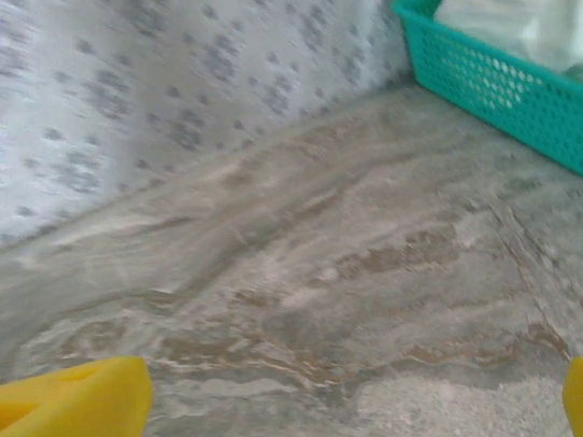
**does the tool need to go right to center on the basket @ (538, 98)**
Yes.

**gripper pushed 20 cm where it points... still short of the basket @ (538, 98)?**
Yes.

